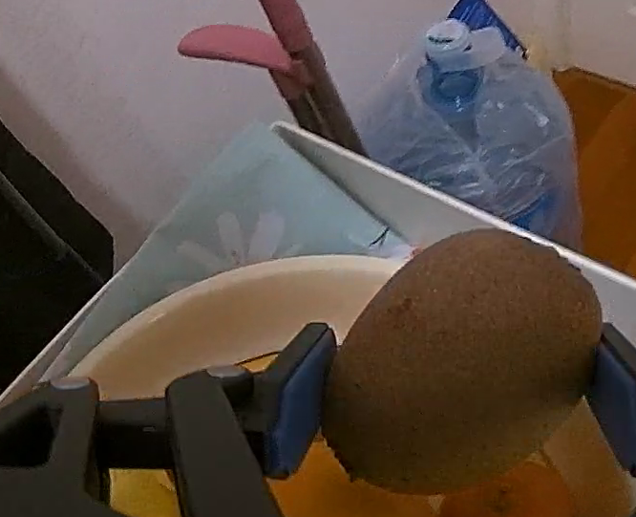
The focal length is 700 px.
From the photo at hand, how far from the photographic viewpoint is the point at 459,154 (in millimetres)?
783

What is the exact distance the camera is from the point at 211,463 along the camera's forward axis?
0.078 metres

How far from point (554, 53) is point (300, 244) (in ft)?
4.019

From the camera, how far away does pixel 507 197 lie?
77.4 centimetres

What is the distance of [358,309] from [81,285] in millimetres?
381

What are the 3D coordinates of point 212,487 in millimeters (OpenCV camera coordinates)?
(-12, 25, 73)

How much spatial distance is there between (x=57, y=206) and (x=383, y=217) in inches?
17.69

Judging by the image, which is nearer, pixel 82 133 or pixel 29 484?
pixel 29 484

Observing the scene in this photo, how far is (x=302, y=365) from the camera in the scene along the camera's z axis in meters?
0.122

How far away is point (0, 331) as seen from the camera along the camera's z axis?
515mm

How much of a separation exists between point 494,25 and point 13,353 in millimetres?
942

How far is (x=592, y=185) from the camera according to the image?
1.173 m

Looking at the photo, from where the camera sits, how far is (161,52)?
76.0cm

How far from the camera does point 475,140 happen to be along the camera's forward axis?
78.0cm

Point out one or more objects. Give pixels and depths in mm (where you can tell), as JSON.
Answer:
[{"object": "brown kiwi", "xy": [461, 376], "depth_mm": 118}, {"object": "bowl", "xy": [218, 309], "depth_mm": 242}, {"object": "blue water jug", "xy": [476, 127]}, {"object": "pink mop handle", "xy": [275, 3], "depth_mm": 395}]

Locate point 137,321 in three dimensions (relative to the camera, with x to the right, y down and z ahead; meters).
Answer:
(-0.063, 0.023, 0.241)

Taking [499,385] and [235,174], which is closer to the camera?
[499,385]

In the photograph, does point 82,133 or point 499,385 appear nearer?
point 499,385
